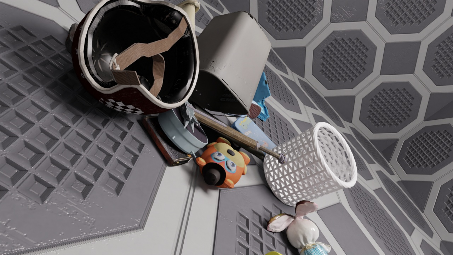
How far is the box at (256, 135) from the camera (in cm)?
103.2
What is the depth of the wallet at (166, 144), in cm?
70.8
